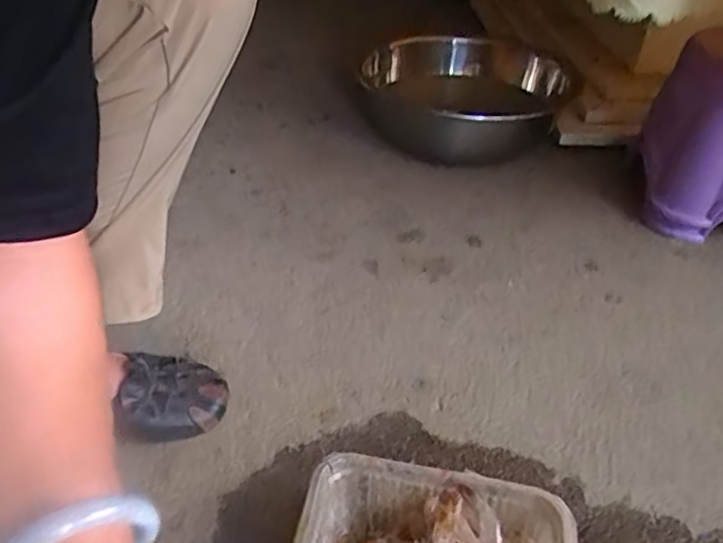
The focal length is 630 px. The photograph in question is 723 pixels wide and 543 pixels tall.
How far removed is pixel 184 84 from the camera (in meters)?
0.377

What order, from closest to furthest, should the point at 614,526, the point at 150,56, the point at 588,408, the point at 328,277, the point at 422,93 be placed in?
the point at 150,56, the point at 614,526, the point at 588,408, the point at 328,277, the point at 422,93

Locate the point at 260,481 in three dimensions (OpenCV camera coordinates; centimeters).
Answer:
(-8.8, 18.3, 54.5)

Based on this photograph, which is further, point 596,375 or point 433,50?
point 433,50

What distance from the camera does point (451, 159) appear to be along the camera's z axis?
41.02 inches

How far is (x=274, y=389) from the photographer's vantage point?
627 mm

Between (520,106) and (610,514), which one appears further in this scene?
(520,106)

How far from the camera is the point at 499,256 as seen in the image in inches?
31.58

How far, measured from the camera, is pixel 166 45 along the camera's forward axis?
1.160ft

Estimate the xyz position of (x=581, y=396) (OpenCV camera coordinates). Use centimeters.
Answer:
(22.0, 12.4, 62.4)

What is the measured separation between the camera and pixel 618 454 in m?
0.579

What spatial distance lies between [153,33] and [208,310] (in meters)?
0.413

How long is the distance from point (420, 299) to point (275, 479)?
29.0 centimetres

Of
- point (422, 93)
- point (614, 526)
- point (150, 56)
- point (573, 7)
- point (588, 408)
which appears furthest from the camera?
point (573, 7)

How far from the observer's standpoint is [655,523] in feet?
1.747

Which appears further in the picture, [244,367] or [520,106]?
[520,106]

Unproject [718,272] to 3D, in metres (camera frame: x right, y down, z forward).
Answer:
(0.448, 0.002, 0.785)

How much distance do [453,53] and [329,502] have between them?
850 millimetres

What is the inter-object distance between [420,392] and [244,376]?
180 mm

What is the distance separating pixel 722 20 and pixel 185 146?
24.32 inches

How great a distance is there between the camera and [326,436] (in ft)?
1.929

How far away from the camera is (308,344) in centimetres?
67.2

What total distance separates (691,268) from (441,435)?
432 mm
